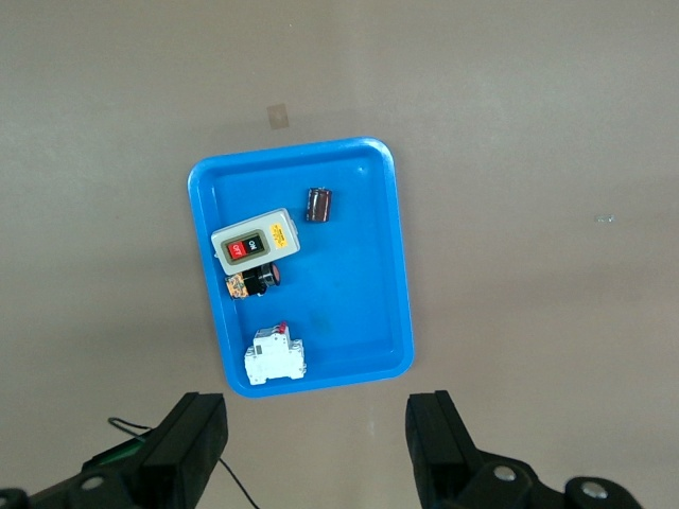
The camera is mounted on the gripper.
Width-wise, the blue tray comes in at 0.260 m.
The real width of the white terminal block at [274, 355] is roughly 0.079 m.
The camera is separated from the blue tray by 0.585 m.
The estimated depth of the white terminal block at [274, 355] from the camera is 0.557 m.
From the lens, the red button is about 0.510 m away.
